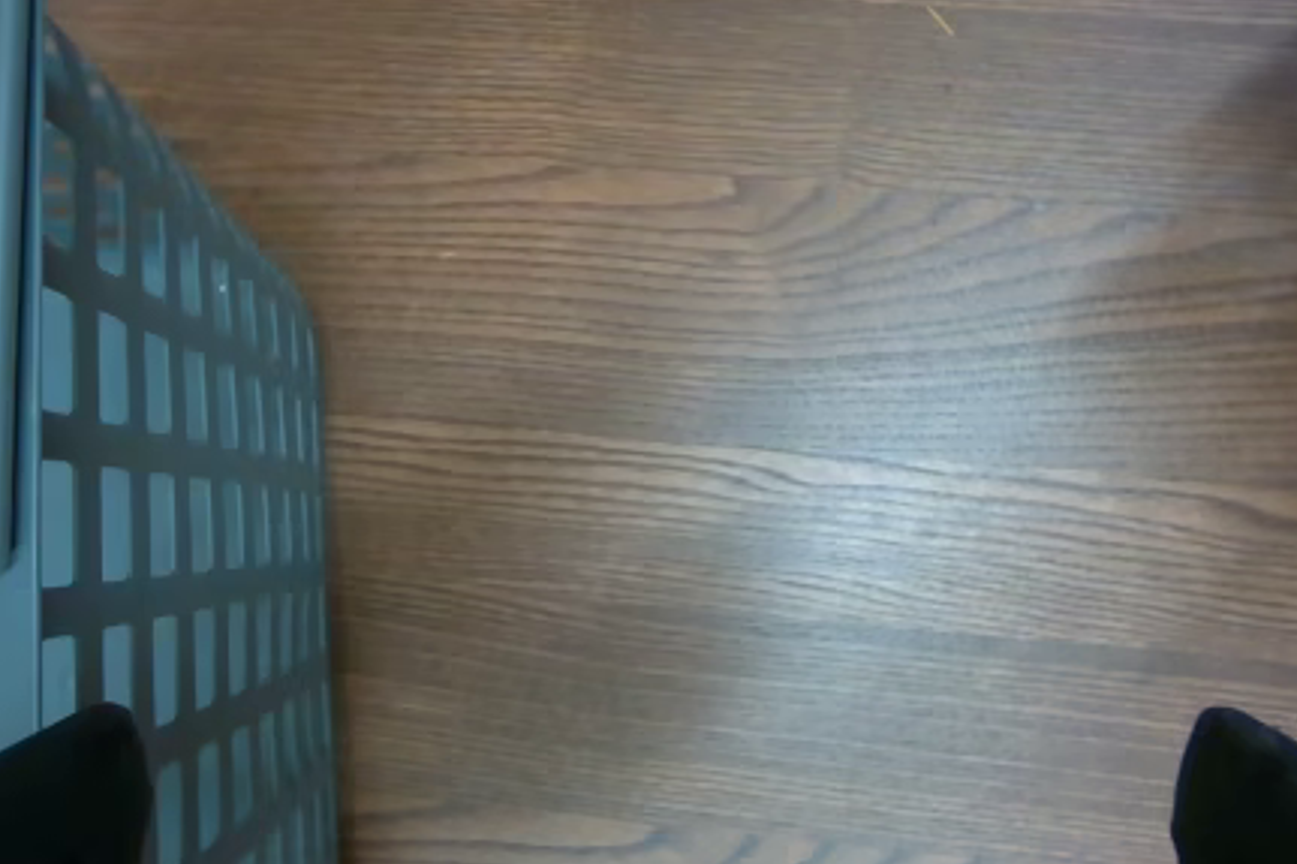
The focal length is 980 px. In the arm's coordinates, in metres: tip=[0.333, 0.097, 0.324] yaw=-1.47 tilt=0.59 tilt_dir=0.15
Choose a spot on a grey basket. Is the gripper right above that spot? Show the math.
Grey basket: pixel (4, 432)
Where the gripper would land: (671, 599)
Error right in the image ≈ -0.111 m
Error up in the image ≈ 0.039 m
Image right, in the arm's axes = (cos(yaw), sin(yaw)) = (cos(-1.47), sin(-1.47)) = (0.101, -0.995)
Image up, in the arm's axes = (-sin(yaw), cos(yaw)) = (0.995, 0.101)
Move = error right * image right + error up * image up = -0.111 * (0.101, -0.995) + 0.039 * (0.995, 0.101) = (0.028, 0.114) m
Goal = tip + move = (0.333, 0.097) + (0.028, 0.114) = (0.361, 0.211) m
Length of the move = sqrt(0.028^2 + 0.114^2) = 0.117 m
Lined up (within 0.02 m)? 0.117 >= 0.02, so no
